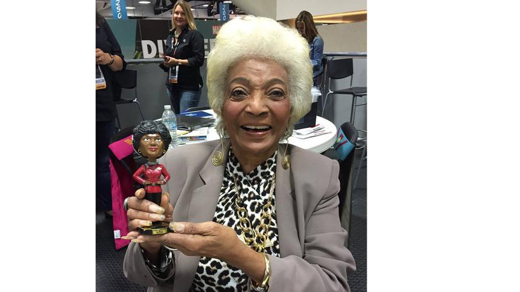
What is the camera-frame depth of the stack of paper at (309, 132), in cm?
248.8
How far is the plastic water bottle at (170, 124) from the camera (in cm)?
255.6
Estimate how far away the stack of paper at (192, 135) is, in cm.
242.6
